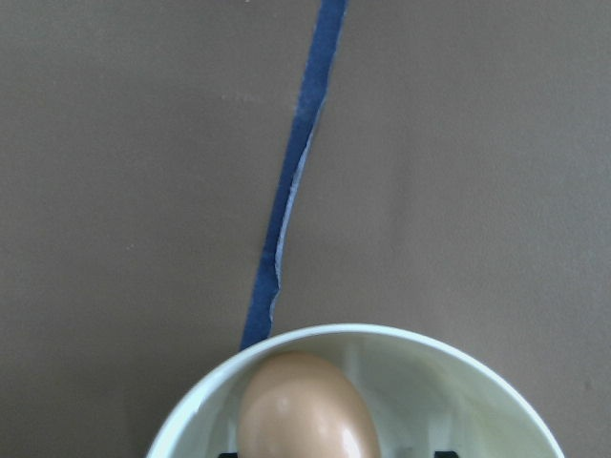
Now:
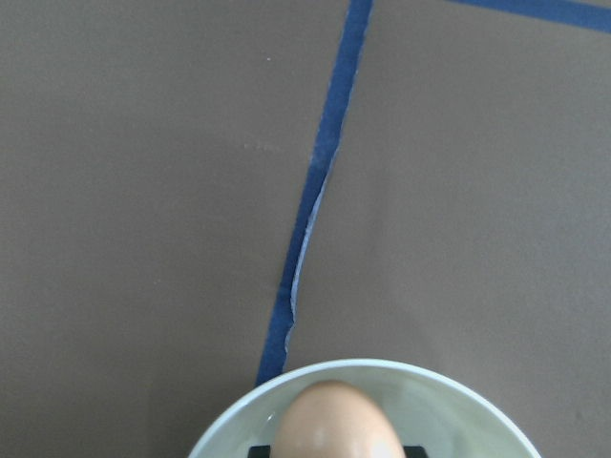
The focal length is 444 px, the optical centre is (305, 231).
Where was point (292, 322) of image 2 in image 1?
[277, 289]
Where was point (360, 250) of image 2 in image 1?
[350, 210]
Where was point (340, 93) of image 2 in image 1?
[327, 36]
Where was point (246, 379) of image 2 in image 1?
[229, 349]
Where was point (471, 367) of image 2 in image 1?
[471, 335]
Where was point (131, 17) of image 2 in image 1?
out of view
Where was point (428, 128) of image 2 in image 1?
[424, 74]
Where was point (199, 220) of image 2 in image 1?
[174, 180]
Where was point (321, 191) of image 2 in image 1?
[307, 145]
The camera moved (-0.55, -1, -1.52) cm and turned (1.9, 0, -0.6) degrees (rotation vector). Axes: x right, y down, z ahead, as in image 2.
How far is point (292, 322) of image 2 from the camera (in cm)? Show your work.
In image 1: (277, 289)
Lens distortion: small
Without the rotation = (277, 289) rotated by (-1.9, 0, 0.6) degrees = (276, 304)
Shift in y = 304 - 322 = -18 px
Pixels from centre = 304 - 231 = 73 px
Depth = (focal length · move down - pixels from centre · move ahead) / shift = (444 · (-1) - 73 · (-1.52)) / (-18) = (-444 - (-110.96)) / (-18) = -333.04 / (-18) = 18.5 cm
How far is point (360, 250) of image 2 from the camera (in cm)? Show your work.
In image 1: (350, 210)
Lens distortion: small
Without the rotation = (350, 210) rotated by (-1.9, 0, 0.6) degrees = (350, 225)
Shift in y = 225 - 250 = -25 px
Pixels from centre = 225 - 231 = -6 px
Depth = (focal length · move down - pixels from centre · move ahead) / shift = (444 · (-1) - (-6) · (-1.52)) / (-25) = (-444 - 9.12) / (-25) = -453.12 / (-25) = 18.1 cm
